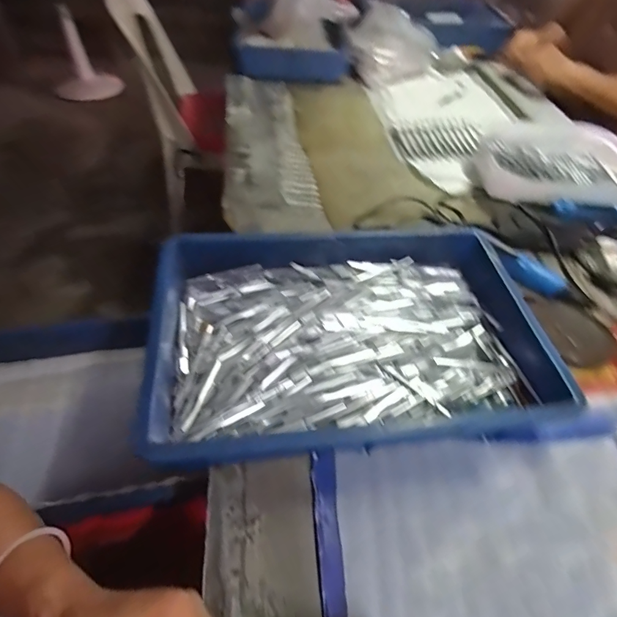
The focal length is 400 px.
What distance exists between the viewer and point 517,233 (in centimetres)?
65.0

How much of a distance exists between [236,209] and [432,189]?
37.0 cm

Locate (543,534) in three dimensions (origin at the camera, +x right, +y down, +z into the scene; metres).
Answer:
(0.230, 0.221, 0.392)

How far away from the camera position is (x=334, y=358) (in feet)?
1.529

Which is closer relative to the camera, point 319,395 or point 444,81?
point 319,395

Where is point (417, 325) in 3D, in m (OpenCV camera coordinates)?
(0.136, 0.021, 0.502)

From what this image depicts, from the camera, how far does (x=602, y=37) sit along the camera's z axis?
1.083m

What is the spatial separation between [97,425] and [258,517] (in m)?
0.329

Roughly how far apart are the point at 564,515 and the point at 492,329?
0.703 ft

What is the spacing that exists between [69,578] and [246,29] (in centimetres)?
146.4

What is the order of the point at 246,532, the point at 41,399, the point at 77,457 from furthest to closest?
the point at 41,399 > the point at 77,457 > the point at 246,532

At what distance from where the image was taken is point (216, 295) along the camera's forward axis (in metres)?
0.536

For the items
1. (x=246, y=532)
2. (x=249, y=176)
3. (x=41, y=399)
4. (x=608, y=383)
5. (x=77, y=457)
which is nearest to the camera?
(x=246, y=532)

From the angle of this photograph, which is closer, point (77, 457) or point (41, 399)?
point (77, 457)

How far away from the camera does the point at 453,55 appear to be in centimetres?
116.4

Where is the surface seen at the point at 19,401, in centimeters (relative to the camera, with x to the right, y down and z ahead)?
(-45.5, 14.7, 63.8)

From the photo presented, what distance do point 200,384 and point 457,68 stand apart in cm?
121.5

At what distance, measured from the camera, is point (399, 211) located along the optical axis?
67.7cm

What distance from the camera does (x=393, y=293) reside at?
1.753 feet

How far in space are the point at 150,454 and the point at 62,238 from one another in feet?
5.768

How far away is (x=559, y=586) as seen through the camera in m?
0.365

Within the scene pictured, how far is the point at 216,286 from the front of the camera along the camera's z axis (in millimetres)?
542

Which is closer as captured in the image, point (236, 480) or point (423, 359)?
point (236, 480)
